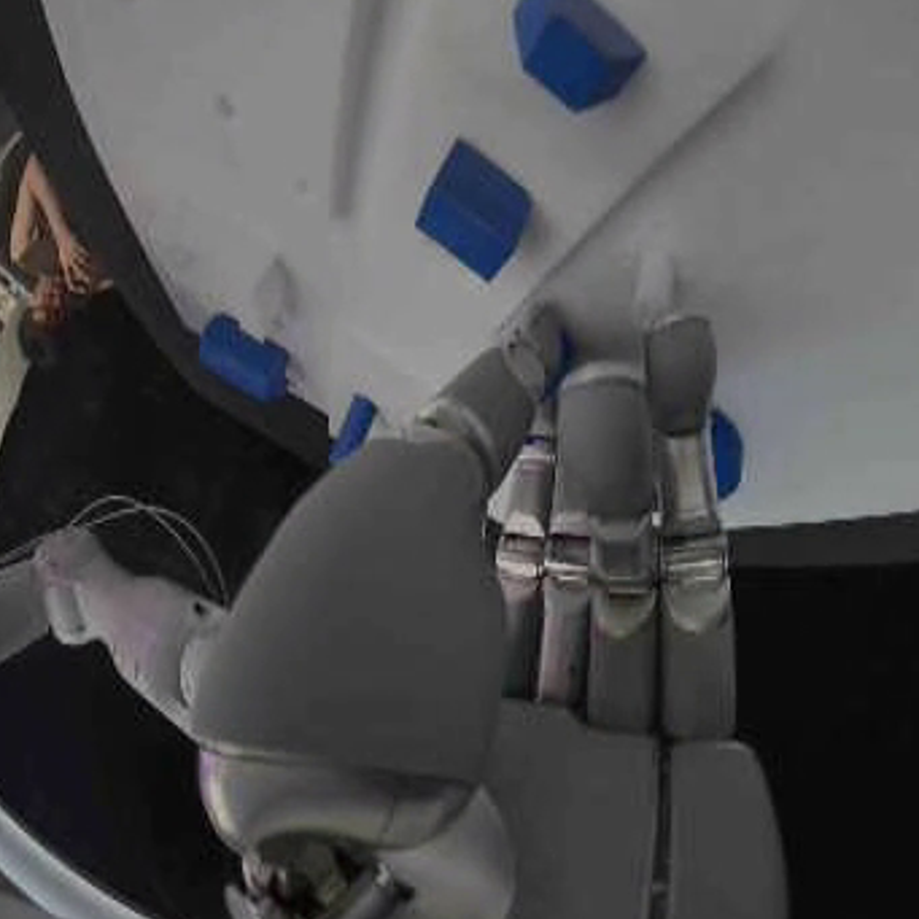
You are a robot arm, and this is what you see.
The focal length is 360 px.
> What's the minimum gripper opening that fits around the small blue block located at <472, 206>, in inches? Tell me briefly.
Around 0.8 in across.
